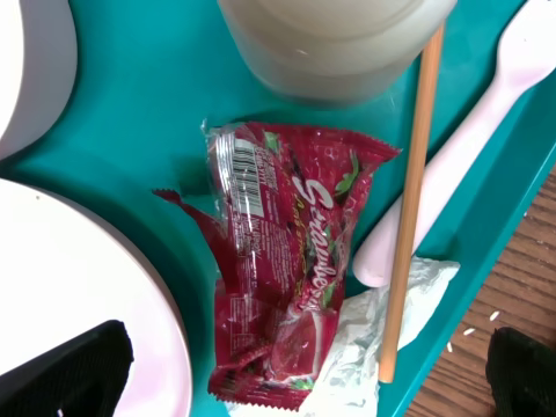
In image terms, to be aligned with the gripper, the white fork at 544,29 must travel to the left.
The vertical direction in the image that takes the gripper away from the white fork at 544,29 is down.
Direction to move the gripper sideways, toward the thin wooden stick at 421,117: right.
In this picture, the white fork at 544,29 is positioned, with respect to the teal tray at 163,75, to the right.
